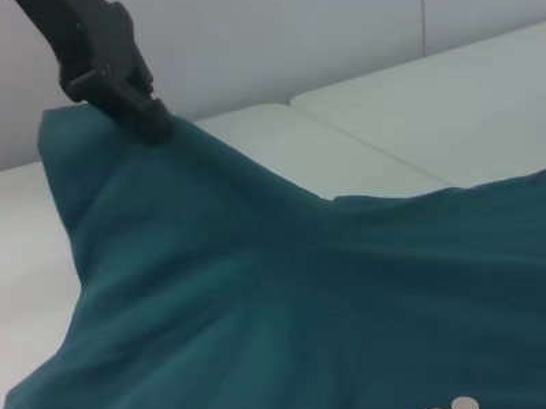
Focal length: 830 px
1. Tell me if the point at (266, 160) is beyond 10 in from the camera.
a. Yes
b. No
a. Yes
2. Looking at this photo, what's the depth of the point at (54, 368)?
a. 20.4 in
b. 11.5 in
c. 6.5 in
a. 20.4 in
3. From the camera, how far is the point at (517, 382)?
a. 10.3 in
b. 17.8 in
b. 17.8 in
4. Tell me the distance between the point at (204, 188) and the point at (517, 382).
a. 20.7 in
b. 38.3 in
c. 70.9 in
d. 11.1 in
d. 11.1 in
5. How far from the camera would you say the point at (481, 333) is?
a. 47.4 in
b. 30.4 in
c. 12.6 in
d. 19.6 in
d. 19.6 in
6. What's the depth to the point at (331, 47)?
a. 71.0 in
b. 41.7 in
b. 41.7 in
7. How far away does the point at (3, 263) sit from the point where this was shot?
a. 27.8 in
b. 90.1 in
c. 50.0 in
a. 27.8 in
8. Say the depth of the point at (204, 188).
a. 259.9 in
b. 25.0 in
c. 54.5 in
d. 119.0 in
b. 25.0 in
